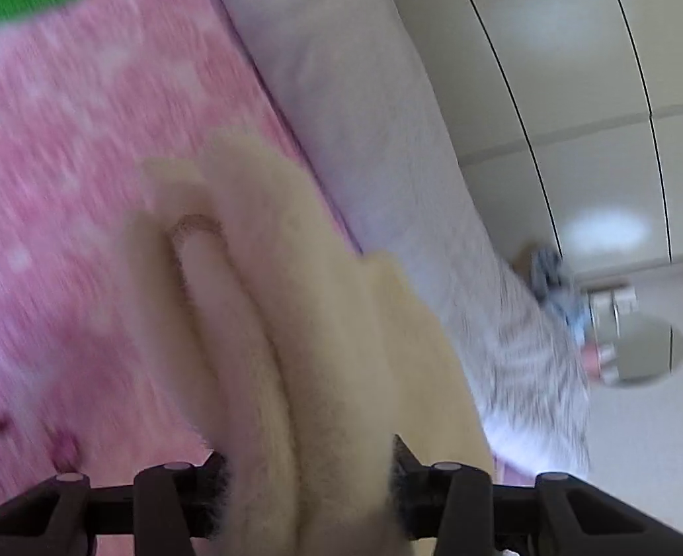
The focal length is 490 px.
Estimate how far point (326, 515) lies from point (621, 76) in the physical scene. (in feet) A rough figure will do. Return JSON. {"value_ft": 8}
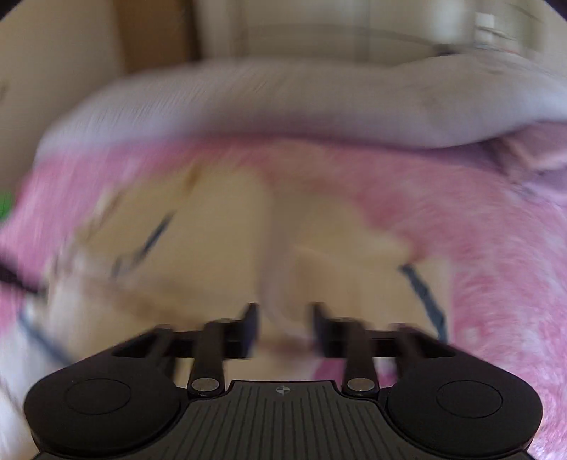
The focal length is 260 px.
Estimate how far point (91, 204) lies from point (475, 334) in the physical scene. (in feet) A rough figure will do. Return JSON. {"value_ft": 2}
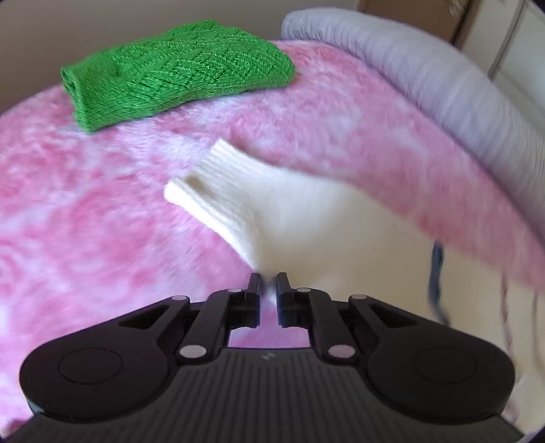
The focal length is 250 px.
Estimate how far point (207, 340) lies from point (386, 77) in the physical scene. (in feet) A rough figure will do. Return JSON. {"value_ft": 2}
